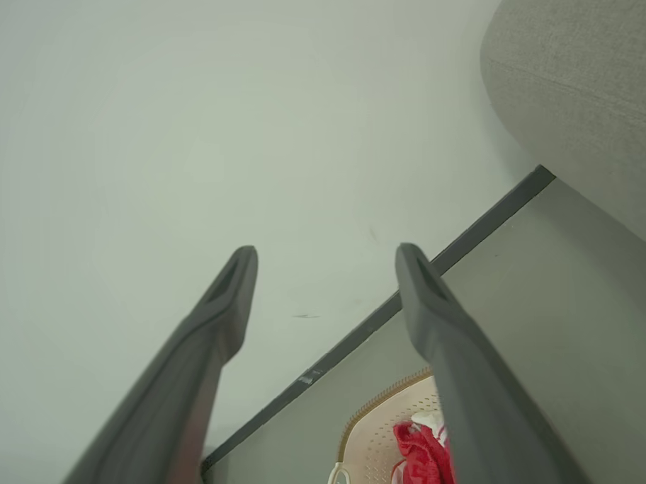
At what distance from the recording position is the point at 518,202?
63.8 cm

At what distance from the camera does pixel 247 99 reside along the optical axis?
491mm

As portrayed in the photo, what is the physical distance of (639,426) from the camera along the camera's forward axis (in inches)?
15.42

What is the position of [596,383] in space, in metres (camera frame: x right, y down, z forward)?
(0.340, 0.177, 0.444)

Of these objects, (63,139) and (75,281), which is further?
(75,281)

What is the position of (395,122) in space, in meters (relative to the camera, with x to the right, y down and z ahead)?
(0.108, -0.179, 0.531)

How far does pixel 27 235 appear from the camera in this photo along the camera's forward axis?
1.947 ft

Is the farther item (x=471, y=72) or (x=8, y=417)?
(x=8, y=417)

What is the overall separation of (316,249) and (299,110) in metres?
0.264

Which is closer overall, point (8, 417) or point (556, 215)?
point (556, 215)

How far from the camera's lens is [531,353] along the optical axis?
52.8 cm

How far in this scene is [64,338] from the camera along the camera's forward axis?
0.780 m

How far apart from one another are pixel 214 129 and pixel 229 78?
0.078 meters

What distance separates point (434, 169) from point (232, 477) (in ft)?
3.495

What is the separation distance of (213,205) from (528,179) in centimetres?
53.7

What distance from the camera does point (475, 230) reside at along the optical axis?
67.0cm

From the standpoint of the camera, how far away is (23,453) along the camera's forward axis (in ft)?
3.508
